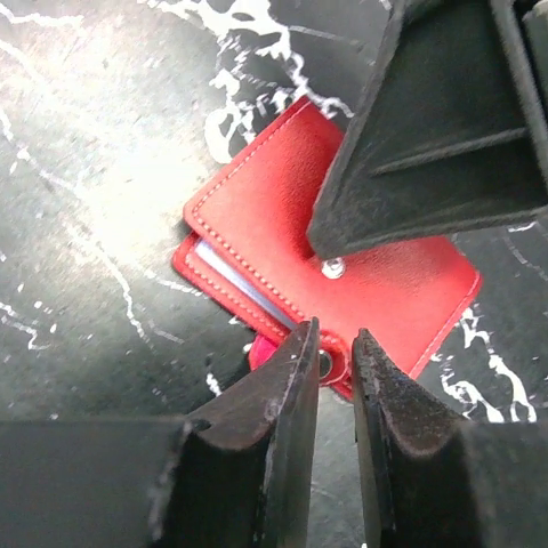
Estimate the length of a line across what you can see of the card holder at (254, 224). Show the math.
Physical size ≈ 10.6 cm
Edges: (219, 171), (419, 375)
Apparent size = √((419 − 219)² + (375 − 171)²) = 286 px
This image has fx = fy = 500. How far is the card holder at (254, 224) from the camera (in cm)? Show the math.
Depth = focal length × physical size / apparent size = 500 × 10.6 / 286 = 18.5 cm
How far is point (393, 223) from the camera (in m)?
0.156
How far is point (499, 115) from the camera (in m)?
0.129
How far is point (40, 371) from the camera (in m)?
0.162
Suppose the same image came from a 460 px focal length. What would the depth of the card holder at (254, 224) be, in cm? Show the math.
Depth = focal length × physical size / apparent size = 460 × 10.6 / 286 = 17.0 cm
